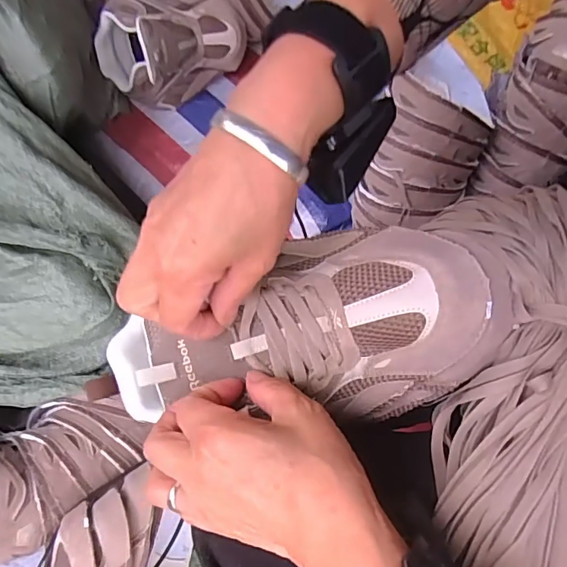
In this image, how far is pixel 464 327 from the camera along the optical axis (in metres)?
0.280

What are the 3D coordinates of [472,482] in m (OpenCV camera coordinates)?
(0.112, 0.118, 0.262)

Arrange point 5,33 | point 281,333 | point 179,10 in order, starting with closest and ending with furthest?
point 281,333, point 5,33, point 179,10

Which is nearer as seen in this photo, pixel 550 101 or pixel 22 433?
pixel 22 433

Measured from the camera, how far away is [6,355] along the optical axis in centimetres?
66.0

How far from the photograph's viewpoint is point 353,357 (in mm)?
298

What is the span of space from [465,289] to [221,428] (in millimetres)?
162

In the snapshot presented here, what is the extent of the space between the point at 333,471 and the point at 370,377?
4.19 inches

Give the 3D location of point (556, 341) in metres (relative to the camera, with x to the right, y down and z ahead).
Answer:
(0.162, 0.036, 0.273)

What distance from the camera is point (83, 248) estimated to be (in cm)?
65.7

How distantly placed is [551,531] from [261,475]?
0.554 ft

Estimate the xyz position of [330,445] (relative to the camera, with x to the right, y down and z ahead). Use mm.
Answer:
(23, 80, 222)

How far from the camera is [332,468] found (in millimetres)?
211

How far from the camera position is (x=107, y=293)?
0.654m

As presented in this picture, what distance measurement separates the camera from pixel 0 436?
639mm

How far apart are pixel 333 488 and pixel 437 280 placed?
0.136 meters

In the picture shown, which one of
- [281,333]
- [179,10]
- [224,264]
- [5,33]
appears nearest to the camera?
[224,264]

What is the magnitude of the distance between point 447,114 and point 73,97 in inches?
21.66

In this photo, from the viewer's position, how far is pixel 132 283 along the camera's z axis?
0.854 ft

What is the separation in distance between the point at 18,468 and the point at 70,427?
76 millimetres

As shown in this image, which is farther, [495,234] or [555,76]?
[555,76]

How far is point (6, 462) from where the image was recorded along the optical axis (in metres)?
0.591

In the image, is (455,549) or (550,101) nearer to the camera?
(455,549)
